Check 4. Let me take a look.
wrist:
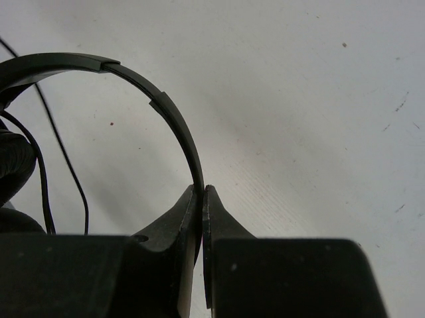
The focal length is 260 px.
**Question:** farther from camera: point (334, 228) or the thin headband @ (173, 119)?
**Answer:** Point (334, 228) is deeper.

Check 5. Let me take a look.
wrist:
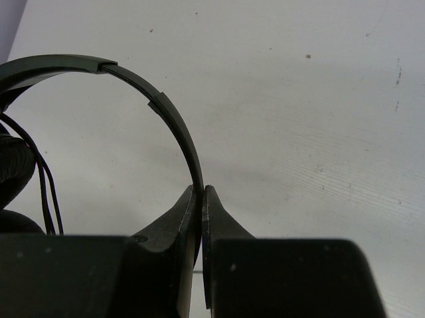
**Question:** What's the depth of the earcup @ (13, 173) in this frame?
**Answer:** 13.9 cm, roughly.

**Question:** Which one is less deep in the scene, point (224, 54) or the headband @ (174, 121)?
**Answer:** The headband @ (174, 121), by the look of it.

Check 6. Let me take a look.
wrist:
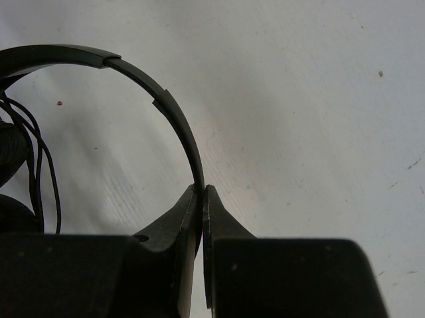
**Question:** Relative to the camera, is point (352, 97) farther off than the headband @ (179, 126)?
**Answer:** Yes

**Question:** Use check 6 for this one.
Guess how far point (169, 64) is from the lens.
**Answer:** Approximately 25.5 cm.

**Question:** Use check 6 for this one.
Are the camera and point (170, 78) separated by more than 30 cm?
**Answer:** No

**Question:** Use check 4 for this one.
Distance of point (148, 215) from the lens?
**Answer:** It's 33.0 cm away.

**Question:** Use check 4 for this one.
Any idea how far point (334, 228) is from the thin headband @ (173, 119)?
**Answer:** About 28.1 cm.

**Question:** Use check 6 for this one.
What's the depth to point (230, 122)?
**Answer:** Estimated at 26.5 cm.

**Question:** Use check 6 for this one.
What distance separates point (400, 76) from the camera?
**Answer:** Its depth is about 29.3 cm.

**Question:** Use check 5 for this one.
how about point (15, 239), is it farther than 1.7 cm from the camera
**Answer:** Yes

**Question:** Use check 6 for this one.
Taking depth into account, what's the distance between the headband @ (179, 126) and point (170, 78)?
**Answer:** Close to 15.6 cm.

